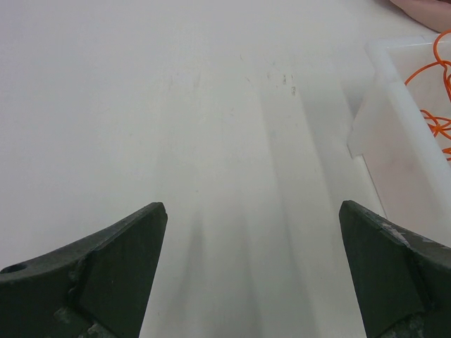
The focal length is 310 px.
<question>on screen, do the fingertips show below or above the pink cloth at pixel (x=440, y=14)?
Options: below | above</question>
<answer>below</answer>
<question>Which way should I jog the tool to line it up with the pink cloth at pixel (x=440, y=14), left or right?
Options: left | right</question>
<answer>right</answer>
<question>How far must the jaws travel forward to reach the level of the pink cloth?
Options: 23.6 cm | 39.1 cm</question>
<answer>23.6 cm</answer>
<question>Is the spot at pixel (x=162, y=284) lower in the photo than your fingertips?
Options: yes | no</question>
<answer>yes</answer>
